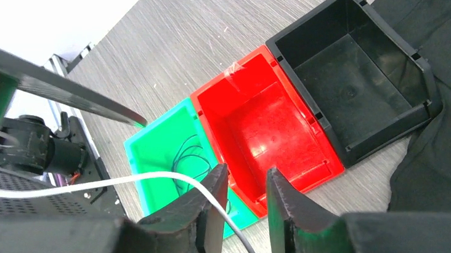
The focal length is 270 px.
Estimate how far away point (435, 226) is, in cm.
3.4
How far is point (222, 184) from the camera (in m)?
0.132
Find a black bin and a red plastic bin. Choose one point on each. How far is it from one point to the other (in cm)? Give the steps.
Black bin: pixel (360, 75), depth ~ 35.7 cm
Red plastic bin: pixel (262, 128), depth ~ 39.2 cm
Offset across the image ~ 14.8 cm
Depth offset = 39.2 - 35.7 = 3.5 cm
Straight-line distance = sqrt(offset across the image**2 + depth offset**2) = sqrt(14.8**2 + 3.5**2) = 15.2 cm
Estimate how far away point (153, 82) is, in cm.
50.2
